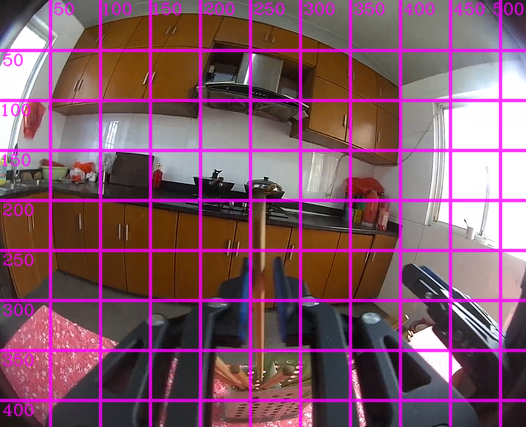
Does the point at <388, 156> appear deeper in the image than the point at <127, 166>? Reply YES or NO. YES
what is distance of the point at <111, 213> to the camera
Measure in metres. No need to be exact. Estimated at 1.1 meters.
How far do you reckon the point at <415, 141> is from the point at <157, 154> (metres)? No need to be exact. Looks like 2.5 meters.
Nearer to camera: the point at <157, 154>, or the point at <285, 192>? Going with the point at <157, 154>.
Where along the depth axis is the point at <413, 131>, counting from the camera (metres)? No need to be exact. Roughly 1.6 meters from the viewpoint.
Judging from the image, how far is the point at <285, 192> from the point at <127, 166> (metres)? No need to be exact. The distance is about 1.5 meters.
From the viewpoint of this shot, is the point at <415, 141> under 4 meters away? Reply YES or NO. YES
